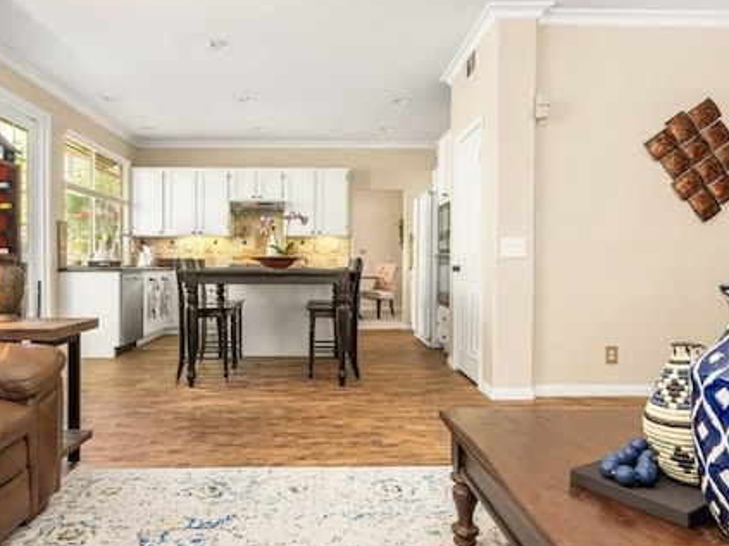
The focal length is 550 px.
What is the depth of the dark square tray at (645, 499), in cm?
112.1
